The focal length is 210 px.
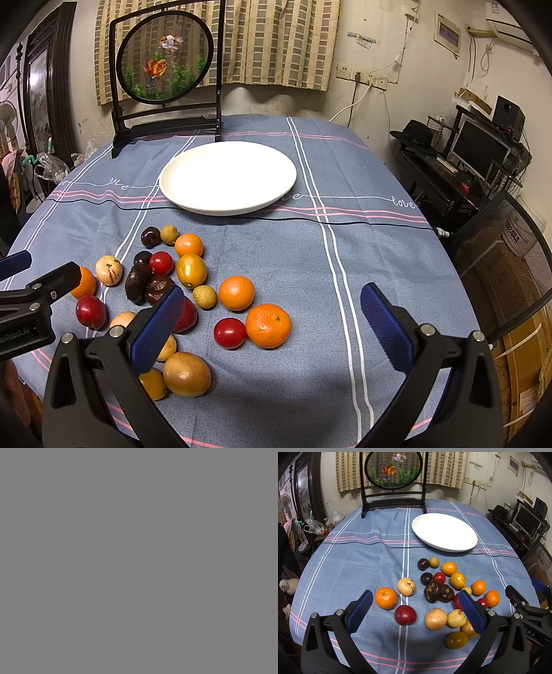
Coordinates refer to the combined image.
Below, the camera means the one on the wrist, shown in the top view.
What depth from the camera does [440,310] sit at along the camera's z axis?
0.682 ft

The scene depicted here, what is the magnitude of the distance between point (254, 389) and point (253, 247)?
180 mm

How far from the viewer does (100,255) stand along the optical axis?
238 mm

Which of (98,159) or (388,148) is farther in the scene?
(388,148)

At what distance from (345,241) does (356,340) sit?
149 millimetres

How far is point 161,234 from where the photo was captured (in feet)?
0.89

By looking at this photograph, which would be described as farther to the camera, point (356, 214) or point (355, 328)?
point (356, 214)

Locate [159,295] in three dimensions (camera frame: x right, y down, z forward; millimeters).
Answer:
(-125, 77, 199)

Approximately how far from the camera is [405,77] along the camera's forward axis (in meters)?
0.90

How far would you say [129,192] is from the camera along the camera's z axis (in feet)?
1.18

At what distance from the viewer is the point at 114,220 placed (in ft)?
0.95

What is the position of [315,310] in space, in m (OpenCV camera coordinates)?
(0.046, 0.095, 0.221)

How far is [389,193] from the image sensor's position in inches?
15.57

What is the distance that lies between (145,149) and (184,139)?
0.399 feet

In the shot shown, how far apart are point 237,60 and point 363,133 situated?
879 millimetres

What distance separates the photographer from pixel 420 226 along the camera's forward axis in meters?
0.33

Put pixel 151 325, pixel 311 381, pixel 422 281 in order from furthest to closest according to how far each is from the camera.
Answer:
pixel 422 281 → pixel 311 381 → pixel 151 325
